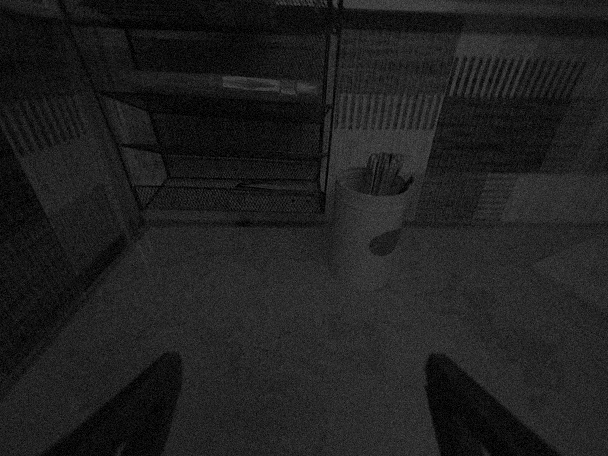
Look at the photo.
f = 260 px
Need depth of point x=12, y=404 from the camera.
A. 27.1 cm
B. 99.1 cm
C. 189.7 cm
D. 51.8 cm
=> A
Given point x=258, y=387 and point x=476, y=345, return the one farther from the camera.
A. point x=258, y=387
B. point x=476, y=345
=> B
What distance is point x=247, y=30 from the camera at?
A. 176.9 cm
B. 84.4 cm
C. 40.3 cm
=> C
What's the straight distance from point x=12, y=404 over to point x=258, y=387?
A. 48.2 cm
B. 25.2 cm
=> B
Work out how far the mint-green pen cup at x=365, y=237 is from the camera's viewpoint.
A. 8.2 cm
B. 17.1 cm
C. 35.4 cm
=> C
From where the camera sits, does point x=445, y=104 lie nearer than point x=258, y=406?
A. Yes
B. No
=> B
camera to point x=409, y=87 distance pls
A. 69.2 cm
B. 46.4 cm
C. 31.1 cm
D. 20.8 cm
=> B
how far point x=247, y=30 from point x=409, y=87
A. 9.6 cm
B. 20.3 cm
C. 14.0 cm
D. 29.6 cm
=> D
